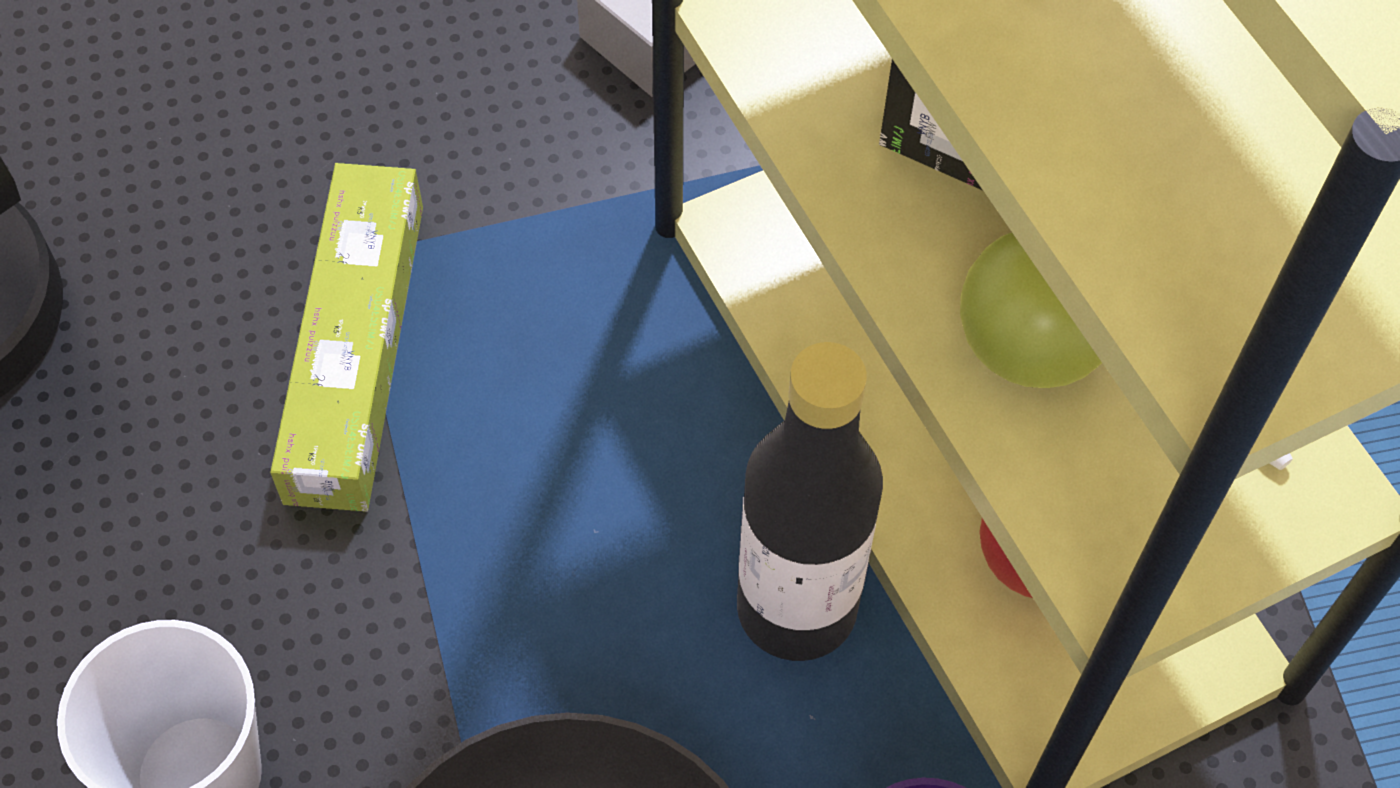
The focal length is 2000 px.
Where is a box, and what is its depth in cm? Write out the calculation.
Pixel: (348, 339)
Edge pixels: (301, 328), (397, 345)
Apparent size = sqrt((397 - 301)^2 + (345 - 328)^2) = 97 px
Real size: about 4.9 cm
Depth = focal length * real size / apparent size = 2000 * 4.9 / 97 = 101.0 cm
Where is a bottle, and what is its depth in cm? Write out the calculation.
Pixel: (809, 512)
Edge pixels: (745, 488), (877, 514)
Apparent size = sqrt((877 - 745)^2 + (514 - 488)^2) = 135 px
Real size: about 5.7 cm
Depth = focal length * real size / apparent size = 2000 * 5.7 / 135 = 84.4 cm
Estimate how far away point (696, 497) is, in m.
1.018
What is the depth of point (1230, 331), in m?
0.641
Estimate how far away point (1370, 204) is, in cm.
47.4
